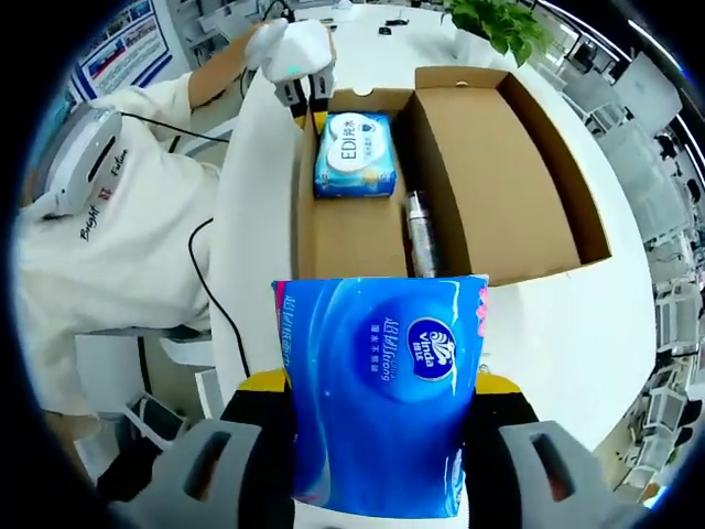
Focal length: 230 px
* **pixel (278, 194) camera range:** 30.5 cm.
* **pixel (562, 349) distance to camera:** 27.0 cm.
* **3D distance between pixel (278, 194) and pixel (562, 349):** 51.7 cm.
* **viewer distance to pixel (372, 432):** 7.1 cm.
